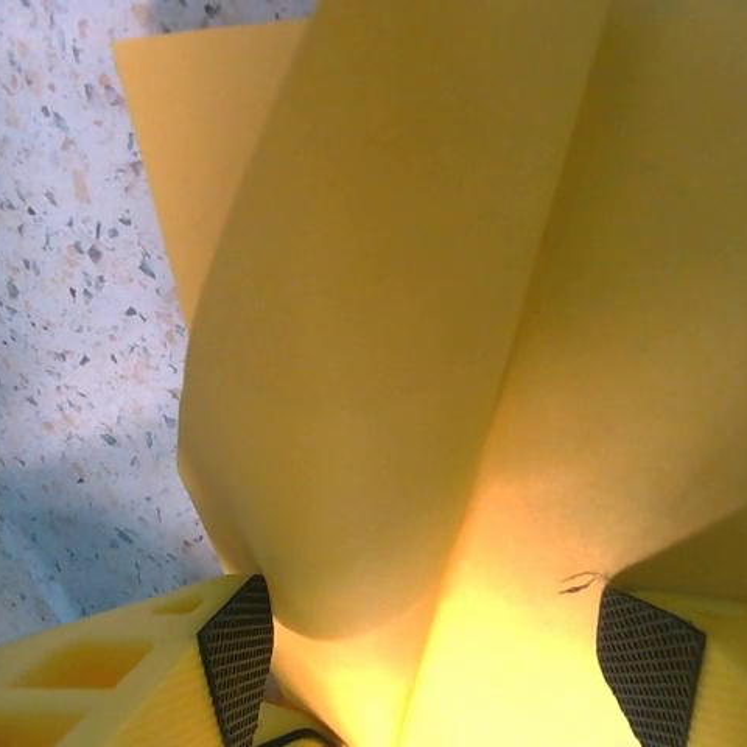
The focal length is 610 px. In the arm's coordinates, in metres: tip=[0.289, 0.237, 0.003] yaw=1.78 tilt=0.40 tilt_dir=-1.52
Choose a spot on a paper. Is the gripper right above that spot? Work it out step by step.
Paper: at (565, 280)
Where the gripper would land: (467, 578)
Offset right in the picture ~ 0.013 m
Offset up in the picture ~ 0.050 m
Picture right, in the arm's axes = (cos(yaw), sin(yaw)) = (cos(1.78), sin(1.78)) = (-0.208, 0.978)
Picture up, in the arm's axes = (-sin(yaw), cos(yaw)) = (-0.978, -0.208)
Move = offset right * picture right + offset up * picture up = 0.013 * (-0.208, 0.978) + 0.050 * (-0.978, -0.208) = (-0.052, 0.002) m
New position = tip + move = (0.289, 0.237) + (-0.052, 0.002) = (0.237, 0.239) m
Distance to move = sqrt((-0.052)**2 + 0.002**2) = 0.052 m
Lined up (within 0.02 m)? 0.052 >= 0.02, so no
